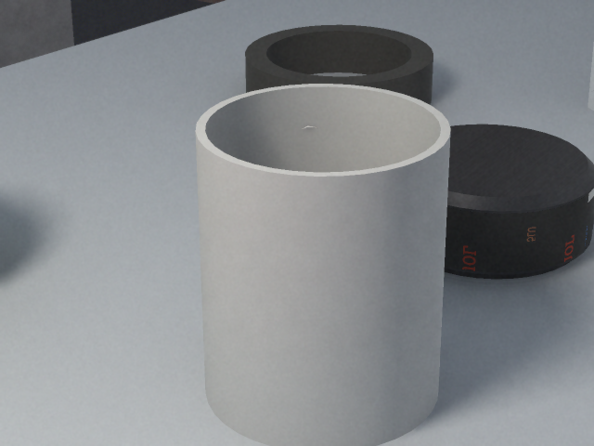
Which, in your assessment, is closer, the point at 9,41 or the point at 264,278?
the point at 264,278

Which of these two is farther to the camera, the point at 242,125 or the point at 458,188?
the point at 458,188

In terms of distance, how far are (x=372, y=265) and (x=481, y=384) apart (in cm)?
8.5

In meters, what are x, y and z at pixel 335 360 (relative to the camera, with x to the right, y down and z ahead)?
(0.012, 0.042, 0.415)

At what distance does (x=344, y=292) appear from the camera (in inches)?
15.98

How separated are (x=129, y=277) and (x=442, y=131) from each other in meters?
0.168

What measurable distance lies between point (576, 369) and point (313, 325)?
0.373 ft

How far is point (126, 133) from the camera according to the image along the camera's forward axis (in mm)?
677

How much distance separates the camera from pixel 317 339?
16.23 inches

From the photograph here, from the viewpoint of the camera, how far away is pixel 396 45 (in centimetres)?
73.5

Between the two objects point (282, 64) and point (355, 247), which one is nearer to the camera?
point (355, 247)

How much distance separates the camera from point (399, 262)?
16.10 inches

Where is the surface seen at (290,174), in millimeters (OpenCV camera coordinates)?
(-2, -14, 391)

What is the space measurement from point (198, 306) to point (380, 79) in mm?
205

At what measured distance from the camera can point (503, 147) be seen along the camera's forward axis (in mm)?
566

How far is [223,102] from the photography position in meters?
0.444

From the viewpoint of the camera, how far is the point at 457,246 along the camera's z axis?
528mm

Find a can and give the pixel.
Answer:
(515, 202)
